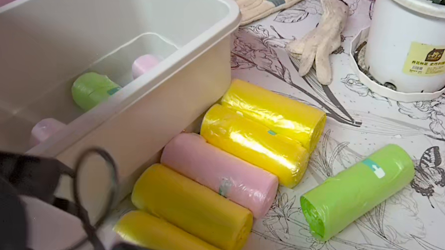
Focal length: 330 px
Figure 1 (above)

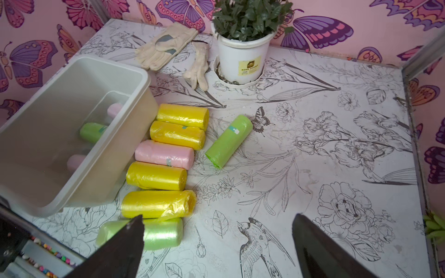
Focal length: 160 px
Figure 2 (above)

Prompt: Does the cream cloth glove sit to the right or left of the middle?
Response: left

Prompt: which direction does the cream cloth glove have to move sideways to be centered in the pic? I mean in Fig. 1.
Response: left

